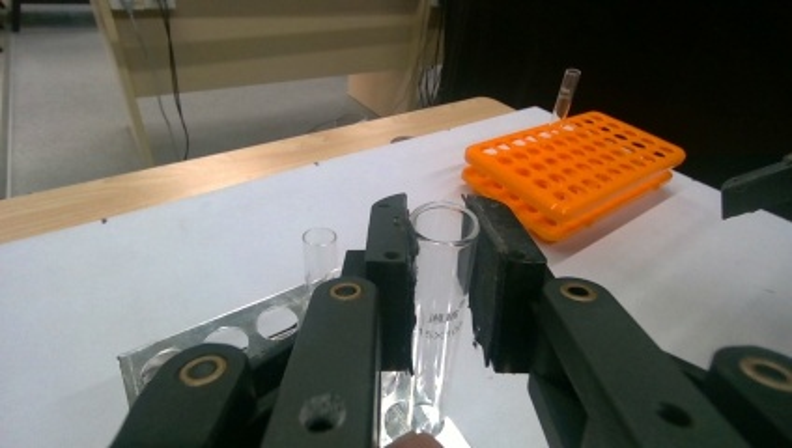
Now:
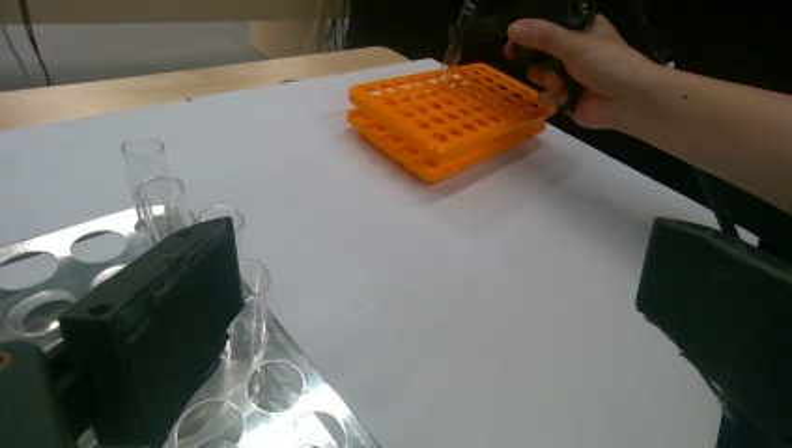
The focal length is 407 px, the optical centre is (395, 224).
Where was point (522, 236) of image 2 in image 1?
[658, 300]
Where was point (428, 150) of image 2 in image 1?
[549, 209]
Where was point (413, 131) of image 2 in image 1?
[533, 191]
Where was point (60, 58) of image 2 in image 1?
[195, 118]
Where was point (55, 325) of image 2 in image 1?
hidden
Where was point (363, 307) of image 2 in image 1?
[495, 377]
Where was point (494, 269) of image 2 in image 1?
hidden
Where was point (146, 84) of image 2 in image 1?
[279, 149]
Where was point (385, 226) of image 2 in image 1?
hidden
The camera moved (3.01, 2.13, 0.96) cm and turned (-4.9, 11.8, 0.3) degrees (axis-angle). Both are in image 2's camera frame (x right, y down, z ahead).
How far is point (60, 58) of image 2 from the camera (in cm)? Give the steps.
In image 1: (195, 118)
Lens distortion: small
Without the rotation = (195, 118) rotated by (4.9, -11.8, -0.3) degrees = (68, 63)
Parallax in x = 68 - 60 = 8 px, too small to triangulate
Estimated depth: about 163.8 cm
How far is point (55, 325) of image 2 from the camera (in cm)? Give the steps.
In image 1: hidden, so can't triangulate
Estimated depth: about 13.7 cm
